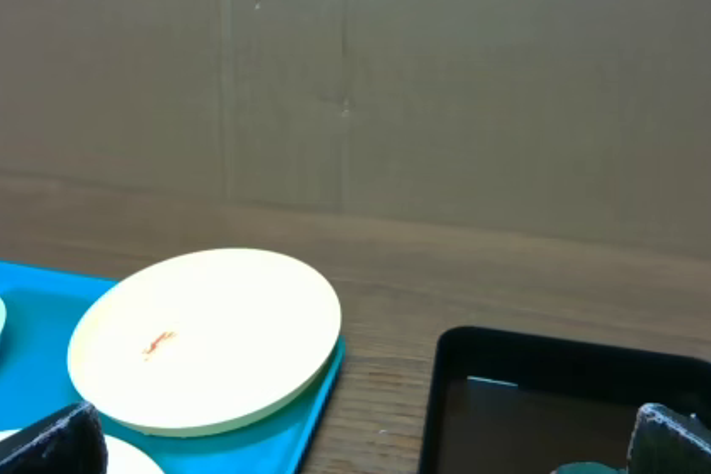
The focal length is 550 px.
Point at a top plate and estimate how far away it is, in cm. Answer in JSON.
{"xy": [202, 344], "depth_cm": 40.3}
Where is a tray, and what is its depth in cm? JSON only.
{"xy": [231, 469], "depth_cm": 31.2}
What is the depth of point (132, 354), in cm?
38.8
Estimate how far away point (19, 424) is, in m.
0.338
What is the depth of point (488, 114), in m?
0.585
